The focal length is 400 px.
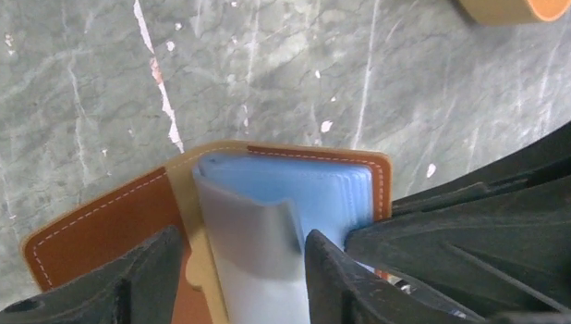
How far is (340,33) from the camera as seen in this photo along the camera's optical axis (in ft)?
0.725

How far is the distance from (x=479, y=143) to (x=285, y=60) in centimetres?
19.7

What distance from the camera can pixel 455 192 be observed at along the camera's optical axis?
144mm

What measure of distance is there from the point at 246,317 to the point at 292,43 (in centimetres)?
13.3

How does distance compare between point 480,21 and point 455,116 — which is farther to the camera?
point 455,116

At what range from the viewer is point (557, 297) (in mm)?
133

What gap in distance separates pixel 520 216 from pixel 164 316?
0.361ft

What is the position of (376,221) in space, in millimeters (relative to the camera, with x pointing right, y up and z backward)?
(35, -23, -154)

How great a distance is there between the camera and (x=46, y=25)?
0.463ft

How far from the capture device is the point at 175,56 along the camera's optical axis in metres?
0.170

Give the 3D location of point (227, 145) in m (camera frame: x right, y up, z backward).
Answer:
(-0.025, 0.007, -0.173)

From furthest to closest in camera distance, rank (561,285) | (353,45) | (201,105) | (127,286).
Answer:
(353,45)
(201,105)
(561,285)
(127,286)

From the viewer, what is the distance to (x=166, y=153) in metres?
0.176

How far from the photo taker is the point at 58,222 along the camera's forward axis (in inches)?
4.89

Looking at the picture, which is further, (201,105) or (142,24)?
(201,105)

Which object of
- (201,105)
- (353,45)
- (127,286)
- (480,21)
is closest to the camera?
(127,286)

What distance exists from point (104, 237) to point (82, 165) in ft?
0.123

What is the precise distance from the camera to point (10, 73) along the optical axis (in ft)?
0.448

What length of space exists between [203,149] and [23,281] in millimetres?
90

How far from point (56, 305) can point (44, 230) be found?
0.062 meters

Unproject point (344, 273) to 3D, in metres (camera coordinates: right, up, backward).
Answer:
(0.014, -0.027, -0.096)

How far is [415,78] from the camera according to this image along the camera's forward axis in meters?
0.264
